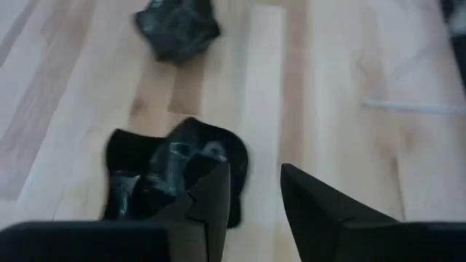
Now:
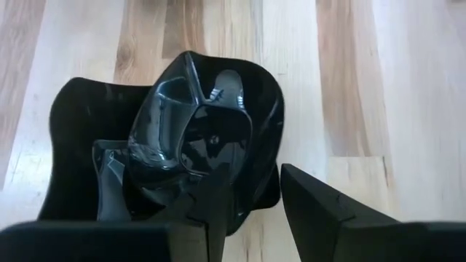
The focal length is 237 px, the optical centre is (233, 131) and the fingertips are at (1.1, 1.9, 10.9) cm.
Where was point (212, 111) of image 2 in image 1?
[206, 160]
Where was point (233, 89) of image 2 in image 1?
[218, 148]
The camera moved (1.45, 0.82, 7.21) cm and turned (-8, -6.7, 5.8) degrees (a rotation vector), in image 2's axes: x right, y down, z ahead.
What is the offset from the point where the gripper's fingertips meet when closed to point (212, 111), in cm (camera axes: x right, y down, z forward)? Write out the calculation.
In image 1: (206, 160)
Lens distortion: small
Without the rotation = (206, 160) rotated by (8, 6.7, -5.8) degrees = (235, 128)
Disparity in x = 235 − 212 = 23 px
Pixels from centre = 235 − 233 = 2 px
Depth = (focal length × move right − pixels from centre × move ahead) ÷ disparity = (237 × 1.45 − 2 × 7.21) ÷ 23 = (343.65 − 14.42) ÷ 23 = 329.23 ÷ 23 = 14.3 cm
Right of the camera = (x − centre x) × depth ÷ focal length = (212 − 233) × 14.3 ÷ 237 = -1.3 cm
Down from the camera = (y − centre y) × depth ÷ focal length = (111 − 131) × 14.3 ÷ 237 = -1.2 cm
Offset = (right, down, depth) − fingertips = (-1.3, -1.2, 14.3) − (1.1, 1.9, 10.9) = (-2.4, -3.1, 3.4) cm
Would the fingertips close on that exact spot? no
